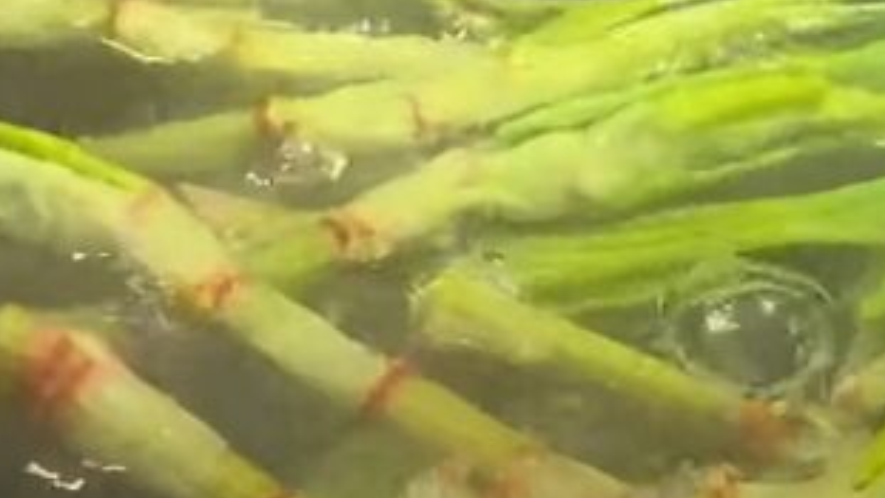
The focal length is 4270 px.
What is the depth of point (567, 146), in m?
0.471
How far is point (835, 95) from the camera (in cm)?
48.1
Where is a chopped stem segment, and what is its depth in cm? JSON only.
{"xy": [248, 314], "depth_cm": 45.3}
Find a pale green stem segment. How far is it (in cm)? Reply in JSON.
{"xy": [507, 83], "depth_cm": 47.9}
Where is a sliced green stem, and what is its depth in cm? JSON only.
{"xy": [636, 157], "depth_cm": 47.2}
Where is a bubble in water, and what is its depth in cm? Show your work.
Position in the image: (755, 331)
Edges: (670, 328), (835, 331)
Apparent size = √((835 - 670)² + (331 - 328)²) = 165 px
Actual size ≈ 1.8 cm
Depth = focal length × actual size / apparent size = 4270 × 1.8 / 165 = 46.6 cm
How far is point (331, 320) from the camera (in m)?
0.460
